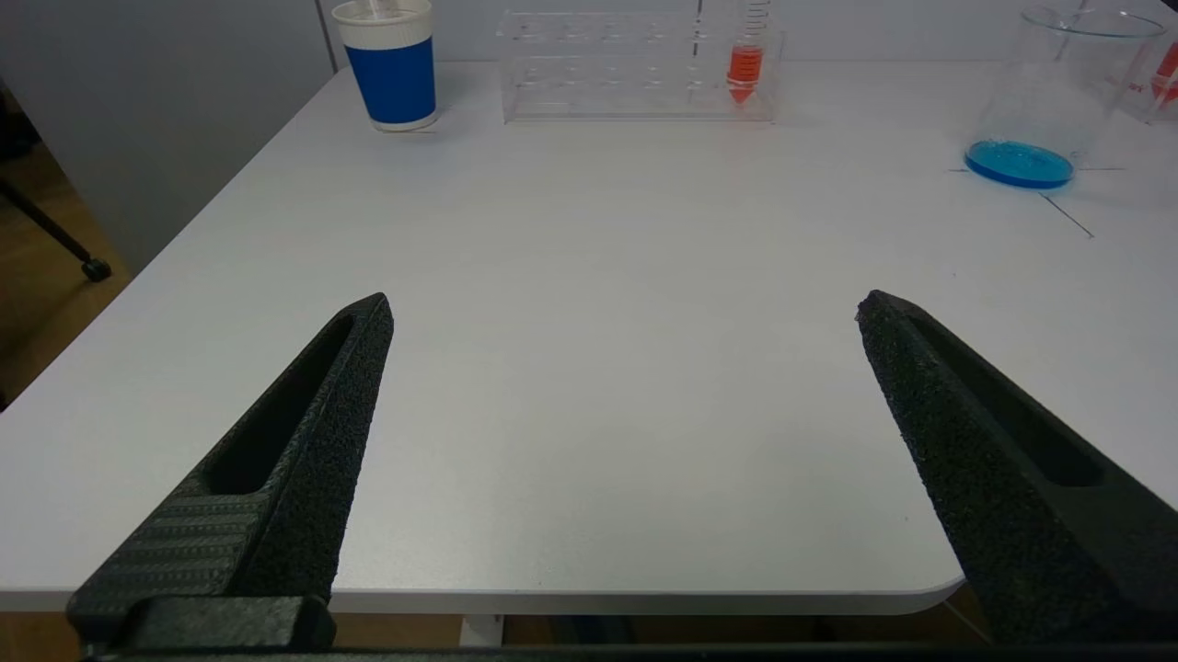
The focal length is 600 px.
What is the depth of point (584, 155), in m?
0.474
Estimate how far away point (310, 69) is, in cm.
69.6
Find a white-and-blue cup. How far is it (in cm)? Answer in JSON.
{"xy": [378, 42], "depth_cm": 46.1}
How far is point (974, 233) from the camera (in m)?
0.382
